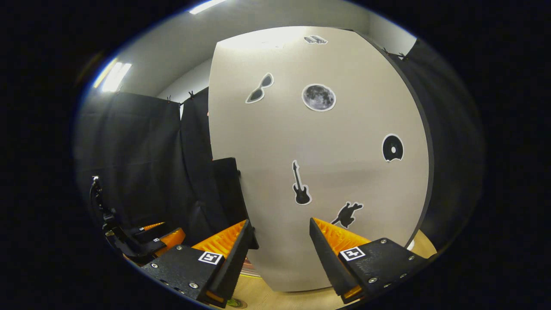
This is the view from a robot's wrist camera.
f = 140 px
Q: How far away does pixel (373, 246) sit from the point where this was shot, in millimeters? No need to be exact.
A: 64 millimetres
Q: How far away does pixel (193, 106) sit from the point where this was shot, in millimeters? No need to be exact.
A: 674 millimetres
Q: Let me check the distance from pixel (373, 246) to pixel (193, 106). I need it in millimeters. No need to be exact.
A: 949 millimetres
